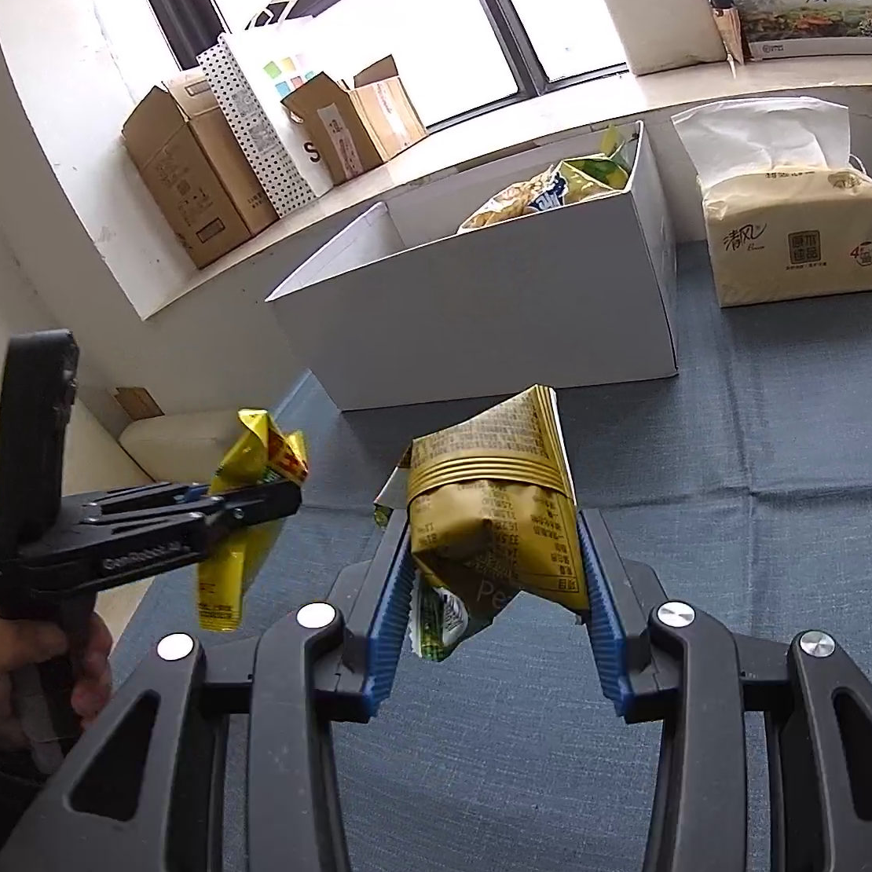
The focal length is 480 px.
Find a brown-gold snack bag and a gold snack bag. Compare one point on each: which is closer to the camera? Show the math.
Brown-gold snack bag: at (493, 531), depth ~ 9.7 cm
Gold snack bag: at (240, 549), depth ~ 18.8 cm
Depths: 9.7 < 18.8
Answer: brown-gold snack bag
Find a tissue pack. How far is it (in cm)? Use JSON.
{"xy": [795, 219], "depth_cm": 24.9}
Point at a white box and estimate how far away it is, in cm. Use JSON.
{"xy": [402, 312], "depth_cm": 31.5}
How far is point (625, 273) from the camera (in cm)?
24.9
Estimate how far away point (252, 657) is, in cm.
6.9
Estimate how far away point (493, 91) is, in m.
0.876
